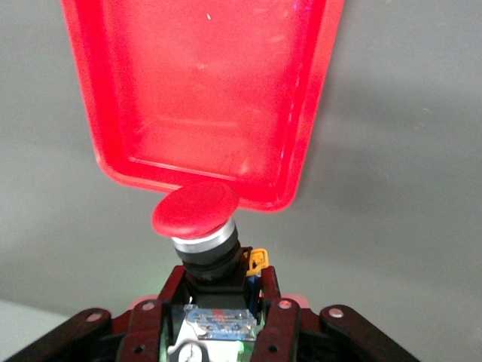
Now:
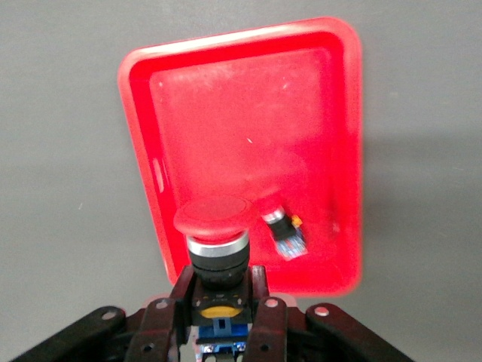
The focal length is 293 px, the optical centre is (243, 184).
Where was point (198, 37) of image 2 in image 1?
out of view
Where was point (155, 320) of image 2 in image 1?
on the gripper
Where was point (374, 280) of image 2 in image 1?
[308, 204]
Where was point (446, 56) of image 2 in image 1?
out of view
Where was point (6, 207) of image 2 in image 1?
out of view
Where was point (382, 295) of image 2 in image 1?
[313, 219]
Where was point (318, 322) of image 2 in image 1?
on the gripper
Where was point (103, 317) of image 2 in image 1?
on the gripper
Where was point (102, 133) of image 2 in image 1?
out of view
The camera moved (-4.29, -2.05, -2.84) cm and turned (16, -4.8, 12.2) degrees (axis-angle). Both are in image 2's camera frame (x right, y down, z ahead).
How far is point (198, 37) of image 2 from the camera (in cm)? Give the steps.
In image 1: out of view, so can't triangulate
Depth by eye ≈ 33.1 cm
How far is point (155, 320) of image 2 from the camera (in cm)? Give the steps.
In image 1: it moves with the camera, so can't triangulate
Depth by eye ≈ 10.6 cm
